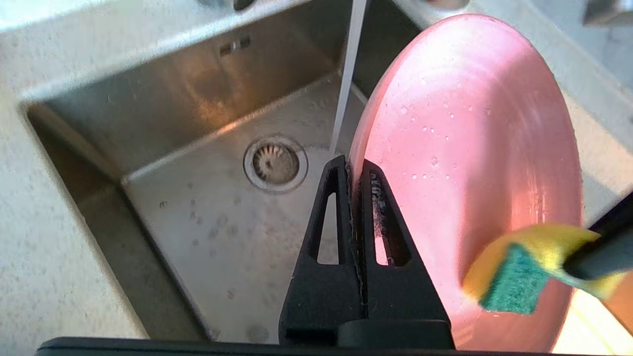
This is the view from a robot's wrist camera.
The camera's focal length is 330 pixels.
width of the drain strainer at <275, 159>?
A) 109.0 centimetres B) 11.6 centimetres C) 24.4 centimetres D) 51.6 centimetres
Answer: B
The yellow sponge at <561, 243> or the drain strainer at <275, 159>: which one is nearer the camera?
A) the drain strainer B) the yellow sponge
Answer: B
